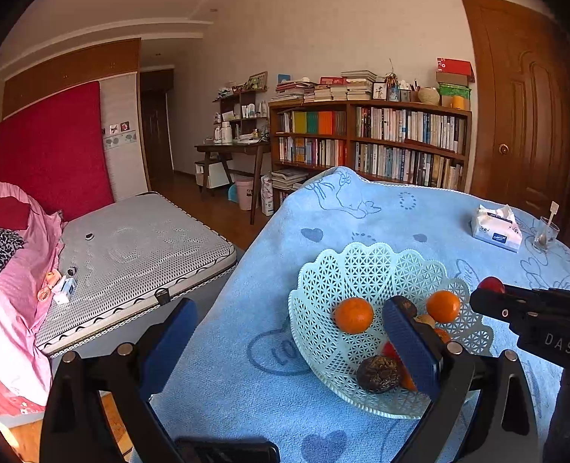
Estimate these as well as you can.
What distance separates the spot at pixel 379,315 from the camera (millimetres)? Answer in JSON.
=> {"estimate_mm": 239}
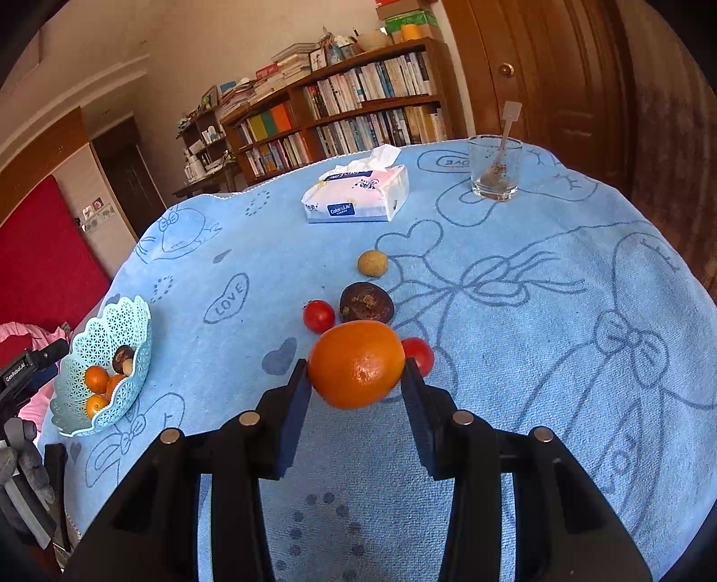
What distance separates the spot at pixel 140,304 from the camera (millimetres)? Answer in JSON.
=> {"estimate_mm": 281}
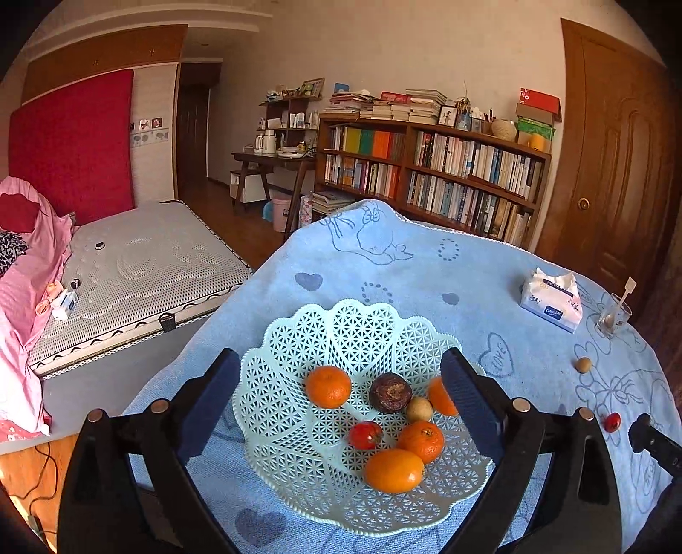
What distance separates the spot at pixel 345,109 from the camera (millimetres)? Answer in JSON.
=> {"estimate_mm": 1572}
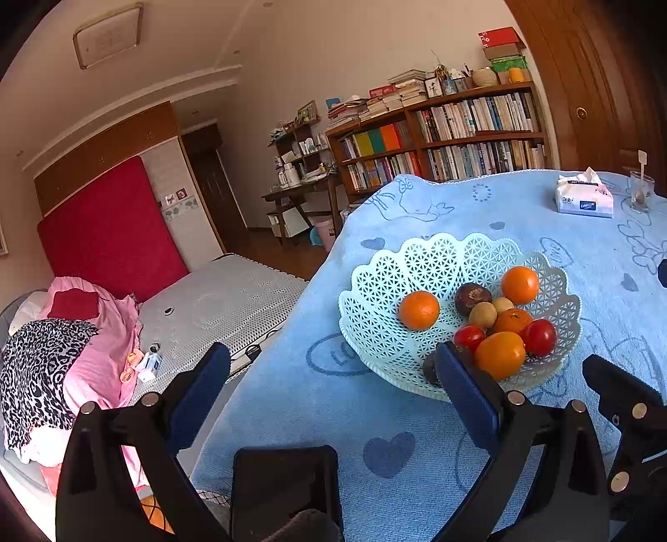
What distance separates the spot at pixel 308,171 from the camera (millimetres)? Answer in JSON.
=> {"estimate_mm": 2489}
